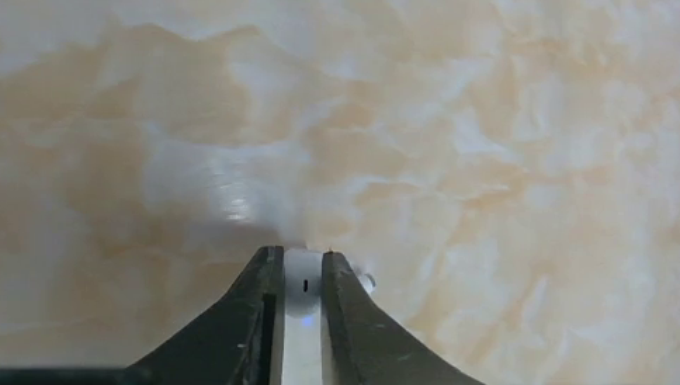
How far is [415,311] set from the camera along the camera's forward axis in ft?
0.61

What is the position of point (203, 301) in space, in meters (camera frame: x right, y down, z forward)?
(-0.035, 0.027, 0.150)

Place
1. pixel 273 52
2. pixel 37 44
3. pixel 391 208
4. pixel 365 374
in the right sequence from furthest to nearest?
1. pixel 391 208
2. pixel 273 52
3. pixel 37 44
4. pixel 365 374

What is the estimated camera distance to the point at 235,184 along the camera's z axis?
0.15 metres

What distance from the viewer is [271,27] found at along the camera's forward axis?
0.15 m

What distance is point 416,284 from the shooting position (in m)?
0.19

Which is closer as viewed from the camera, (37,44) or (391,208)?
(37,44)

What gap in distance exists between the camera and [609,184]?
0.756ft

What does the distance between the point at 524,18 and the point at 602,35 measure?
0.128ft

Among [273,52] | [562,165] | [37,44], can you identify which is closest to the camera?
[37,44]

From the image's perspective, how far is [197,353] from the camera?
8.3 cm

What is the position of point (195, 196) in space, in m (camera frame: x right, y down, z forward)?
(-0.035, 0.001, 0.146)

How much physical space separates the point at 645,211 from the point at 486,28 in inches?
4.26

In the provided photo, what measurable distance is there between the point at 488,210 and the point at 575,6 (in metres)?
0.08

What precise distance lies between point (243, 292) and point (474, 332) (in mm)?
113

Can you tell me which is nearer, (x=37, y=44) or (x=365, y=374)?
(x=365, y=374)

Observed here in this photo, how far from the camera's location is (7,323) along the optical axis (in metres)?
0.13

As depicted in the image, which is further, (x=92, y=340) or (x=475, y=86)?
(x=475, y=86)

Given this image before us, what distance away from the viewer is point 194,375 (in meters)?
0.07

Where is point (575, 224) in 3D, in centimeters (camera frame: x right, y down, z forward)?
(8.4, 1.1, 22.3)

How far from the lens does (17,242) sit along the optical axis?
0.414 feet

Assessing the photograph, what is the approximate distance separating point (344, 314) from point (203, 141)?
65 mm

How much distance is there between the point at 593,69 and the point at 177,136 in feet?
0.50
